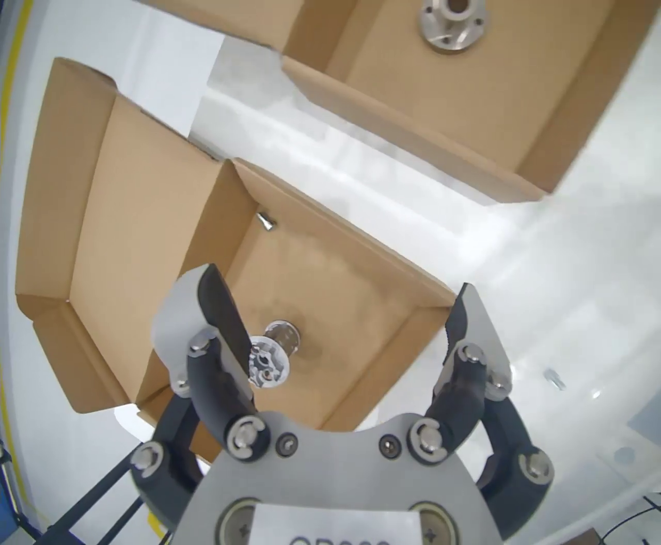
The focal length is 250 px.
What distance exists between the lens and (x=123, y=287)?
0.280 m

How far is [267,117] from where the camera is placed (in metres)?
0.256

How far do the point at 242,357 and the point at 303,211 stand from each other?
13.6 centimetres

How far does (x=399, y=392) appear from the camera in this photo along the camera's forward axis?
11.29 inches

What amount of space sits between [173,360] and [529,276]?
0.970 feet

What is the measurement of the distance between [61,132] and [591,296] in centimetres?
59.3

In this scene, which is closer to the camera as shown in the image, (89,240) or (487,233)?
(487,233)

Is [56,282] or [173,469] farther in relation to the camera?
[56,282]

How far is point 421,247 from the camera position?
0.251 meters

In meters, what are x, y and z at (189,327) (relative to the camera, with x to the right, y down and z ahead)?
(-0.050, 0.019, 0.088)

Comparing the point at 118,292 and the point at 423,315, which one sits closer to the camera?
the point at 423,315

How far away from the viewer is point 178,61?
0.861ft

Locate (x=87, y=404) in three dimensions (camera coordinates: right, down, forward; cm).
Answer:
(-27.1, 14.7, 25.9)

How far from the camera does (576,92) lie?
0.176 m

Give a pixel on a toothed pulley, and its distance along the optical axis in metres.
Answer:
[274,361], 0.240 metres

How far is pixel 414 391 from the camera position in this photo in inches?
11.18

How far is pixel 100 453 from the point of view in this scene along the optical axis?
1.536 meters

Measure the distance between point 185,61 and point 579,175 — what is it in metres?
0.418
